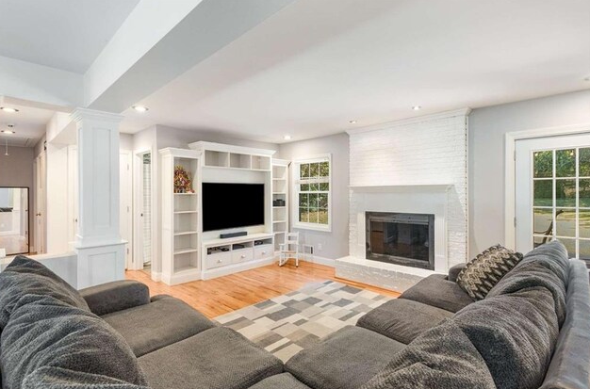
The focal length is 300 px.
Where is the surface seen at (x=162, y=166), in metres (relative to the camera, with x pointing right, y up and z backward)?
(-2.06, 0.44, -4.62)

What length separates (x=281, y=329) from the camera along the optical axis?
2.93m

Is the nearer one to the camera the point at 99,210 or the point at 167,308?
the point at 167,308

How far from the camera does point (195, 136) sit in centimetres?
509

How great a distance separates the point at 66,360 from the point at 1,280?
110 cm

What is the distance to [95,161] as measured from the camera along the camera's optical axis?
2.89 meters

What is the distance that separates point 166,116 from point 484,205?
437cm

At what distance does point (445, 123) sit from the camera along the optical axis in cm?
401

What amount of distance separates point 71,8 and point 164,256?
3.53 m

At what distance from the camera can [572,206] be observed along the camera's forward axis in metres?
3.27

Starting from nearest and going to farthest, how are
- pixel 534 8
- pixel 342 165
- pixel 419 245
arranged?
pixel 534 8 → pixel 419 245 → pixel 342 165

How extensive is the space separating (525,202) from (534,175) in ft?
1.05

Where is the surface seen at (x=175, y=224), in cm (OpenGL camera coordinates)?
(-194, -49, -482)

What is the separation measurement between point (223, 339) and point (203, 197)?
136 inches

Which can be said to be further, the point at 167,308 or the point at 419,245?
the point at 419,245

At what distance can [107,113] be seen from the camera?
2958 millimetres

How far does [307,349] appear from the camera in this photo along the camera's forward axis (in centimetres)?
164

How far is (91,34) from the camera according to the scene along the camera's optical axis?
6.93 ft

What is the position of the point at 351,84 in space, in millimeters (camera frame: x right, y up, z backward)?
(560, 1102, -2974)

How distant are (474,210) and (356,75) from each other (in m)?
2.47

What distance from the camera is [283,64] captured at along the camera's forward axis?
8.23ft

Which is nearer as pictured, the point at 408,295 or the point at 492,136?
the point at 408,295

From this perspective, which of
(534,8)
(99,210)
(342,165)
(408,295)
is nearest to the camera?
(534,8)
